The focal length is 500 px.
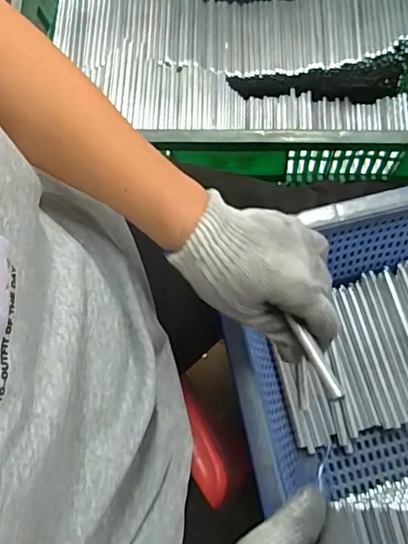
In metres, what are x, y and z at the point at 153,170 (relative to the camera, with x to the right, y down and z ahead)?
(-0.032, -0.067, 0.325)

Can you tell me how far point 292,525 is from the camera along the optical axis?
0.280 metres

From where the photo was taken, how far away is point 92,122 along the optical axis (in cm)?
31.2

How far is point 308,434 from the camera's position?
0.500 metres

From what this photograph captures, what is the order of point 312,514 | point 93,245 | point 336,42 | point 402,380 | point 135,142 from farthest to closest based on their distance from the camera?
point 336,42 > point 402,380 > point 93,245 > point 135,142 > point 312,514

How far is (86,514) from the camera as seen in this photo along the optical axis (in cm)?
28.0

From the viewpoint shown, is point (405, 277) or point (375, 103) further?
point (375, 103)

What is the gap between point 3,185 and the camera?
21.9cm

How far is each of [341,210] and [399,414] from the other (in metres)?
0.213

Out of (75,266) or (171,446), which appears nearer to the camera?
(75,266)

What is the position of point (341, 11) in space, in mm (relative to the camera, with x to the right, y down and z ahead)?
(232, -438, 800)

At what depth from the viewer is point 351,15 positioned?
79.6 cm

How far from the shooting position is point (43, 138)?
0.313m

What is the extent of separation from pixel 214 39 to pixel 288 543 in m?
0.759

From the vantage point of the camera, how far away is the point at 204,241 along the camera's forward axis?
325 millimetres

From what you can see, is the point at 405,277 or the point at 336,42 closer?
the point at 405,277

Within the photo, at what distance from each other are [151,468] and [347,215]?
25.9 cm

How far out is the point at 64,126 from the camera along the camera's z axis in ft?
1.018

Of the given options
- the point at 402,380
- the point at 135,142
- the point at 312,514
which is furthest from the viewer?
the point at 402,380

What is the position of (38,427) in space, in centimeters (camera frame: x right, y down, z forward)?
(-7.1, 6.6, 22.7)

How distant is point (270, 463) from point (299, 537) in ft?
0.362

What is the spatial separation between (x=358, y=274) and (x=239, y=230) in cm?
24.6

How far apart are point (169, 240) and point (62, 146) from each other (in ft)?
0.295
